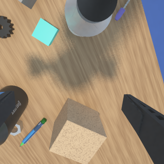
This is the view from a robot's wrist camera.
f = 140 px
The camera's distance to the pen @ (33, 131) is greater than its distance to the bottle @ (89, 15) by 21.0 cm.
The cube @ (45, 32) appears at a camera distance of 22.8 cm.
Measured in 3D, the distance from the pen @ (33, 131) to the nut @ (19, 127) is 3.3 cm.
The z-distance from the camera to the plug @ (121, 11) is 24.9 cm.
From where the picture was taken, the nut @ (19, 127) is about 30.0 cm away.
